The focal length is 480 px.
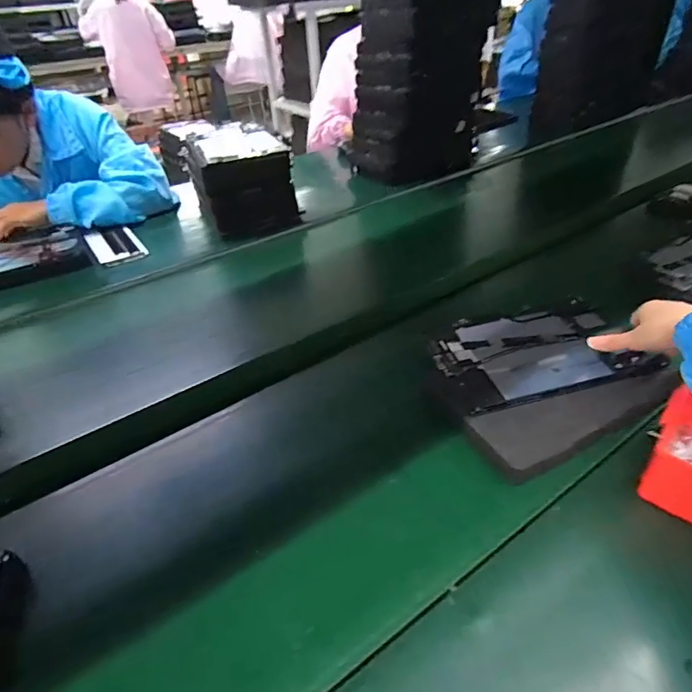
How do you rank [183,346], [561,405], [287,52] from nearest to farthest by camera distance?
[561,405], [183,346], [287,52]

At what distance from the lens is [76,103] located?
0.929 meters

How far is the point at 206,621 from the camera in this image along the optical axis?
1.299 ft

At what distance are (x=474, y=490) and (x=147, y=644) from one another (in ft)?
0.969

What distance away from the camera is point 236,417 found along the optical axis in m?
0.566

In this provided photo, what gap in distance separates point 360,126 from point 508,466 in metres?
0.830

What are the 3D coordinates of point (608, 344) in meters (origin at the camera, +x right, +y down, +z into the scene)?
(0.274, -0.001, 0.494)

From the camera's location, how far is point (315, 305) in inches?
38.36

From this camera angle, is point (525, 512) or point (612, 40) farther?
point (612, 40)

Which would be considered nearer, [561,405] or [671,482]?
[671,482]

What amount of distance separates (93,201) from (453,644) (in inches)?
36.06

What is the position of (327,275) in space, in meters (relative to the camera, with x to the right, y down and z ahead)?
(-0.038, -0.148, 0.995)

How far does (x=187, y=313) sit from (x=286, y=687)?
2.201ft

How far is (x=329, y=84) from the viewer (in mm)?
1420

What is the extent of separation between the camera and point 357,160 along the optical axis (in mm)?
1074

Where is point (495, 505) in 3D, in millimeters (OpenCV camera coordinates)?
(131, 140, 418)

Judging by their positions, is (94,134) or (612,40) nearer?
(94,134)

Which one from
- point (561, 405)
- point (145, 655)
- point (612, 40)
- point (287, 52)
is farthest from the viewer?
point (287, 52)

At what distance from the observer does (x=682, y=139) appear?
5.945ft

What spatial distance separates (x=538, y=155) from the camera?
1.336m

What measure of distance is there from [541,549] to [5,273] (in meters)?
0.868

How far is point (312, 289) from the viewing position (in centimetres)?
96.7

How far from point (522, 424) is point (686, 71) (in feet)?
6.257
